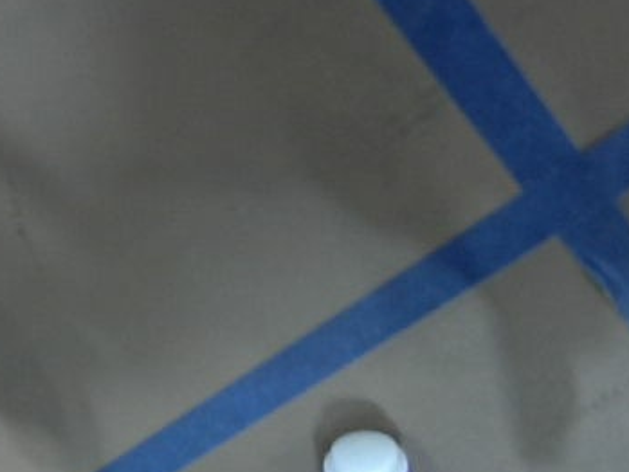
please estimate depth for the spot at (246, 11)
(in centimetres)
11.8 centimetres.
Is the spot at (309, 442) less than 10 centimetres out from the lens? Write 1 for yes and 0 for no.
0
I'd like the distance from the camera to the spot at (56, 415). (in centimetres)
15.1 centimetres.
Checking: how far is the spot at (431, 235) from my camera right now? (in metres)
0.136 metres.
